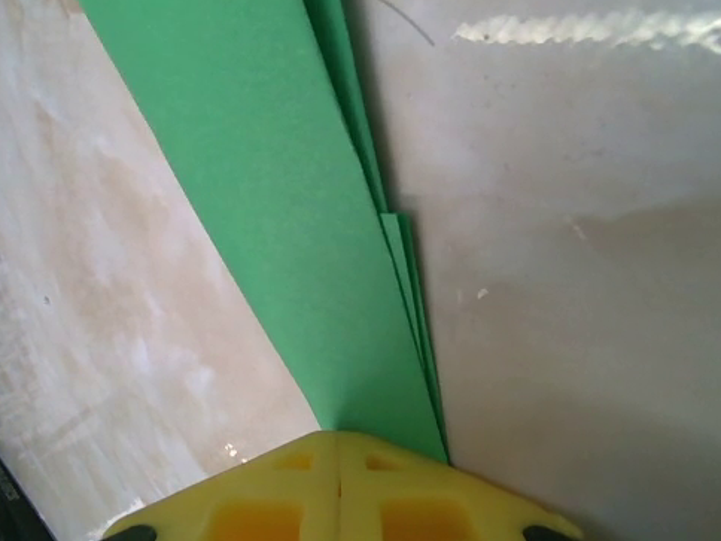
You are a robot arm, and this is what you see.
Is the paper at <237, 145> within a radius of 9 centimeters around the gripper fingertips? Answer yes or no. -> yes
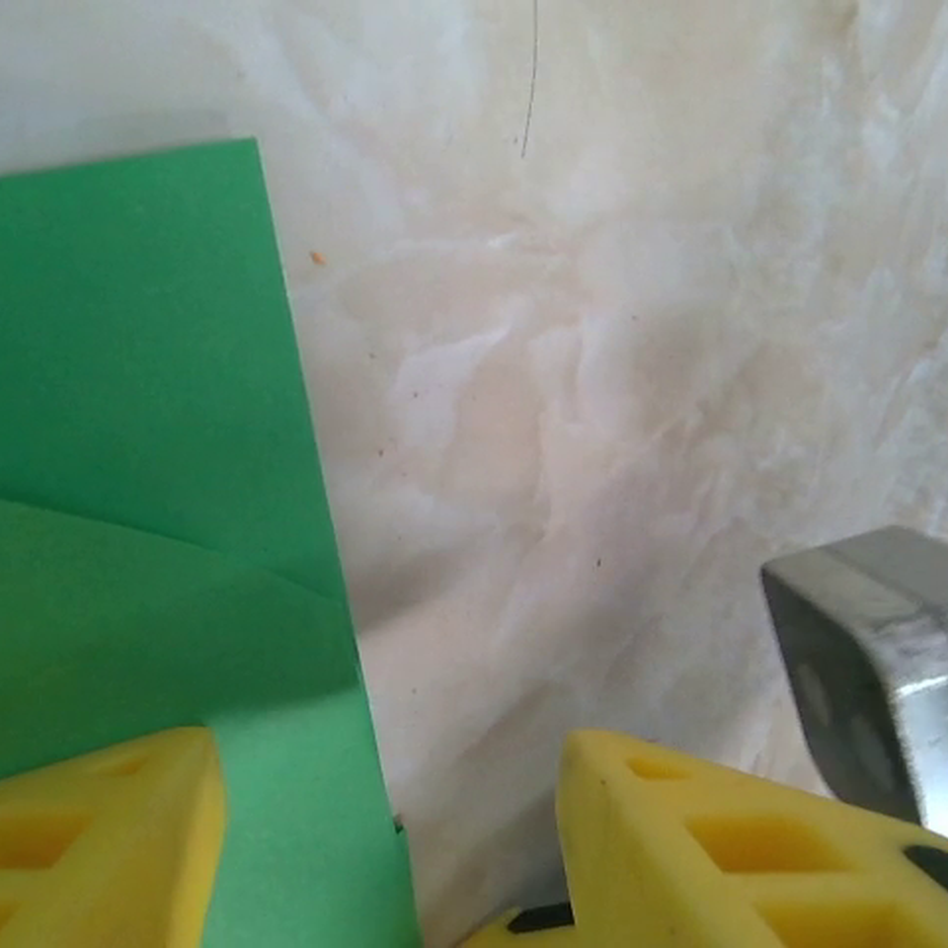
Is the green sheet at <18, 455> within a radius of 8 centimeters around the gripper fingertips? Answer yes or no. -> yes
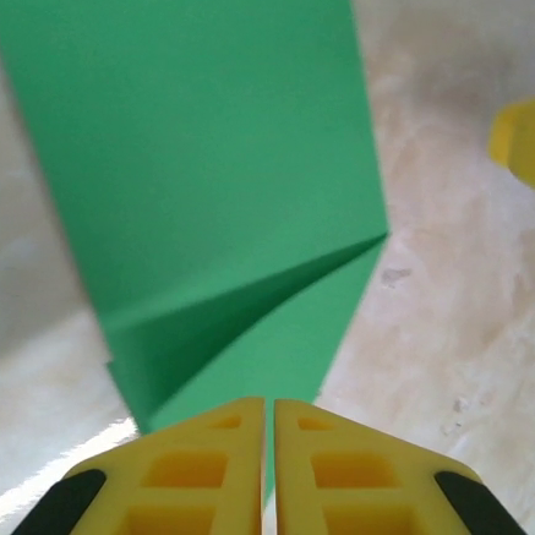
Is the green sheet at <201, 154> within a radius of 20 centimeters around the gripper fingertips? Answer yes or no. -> yes
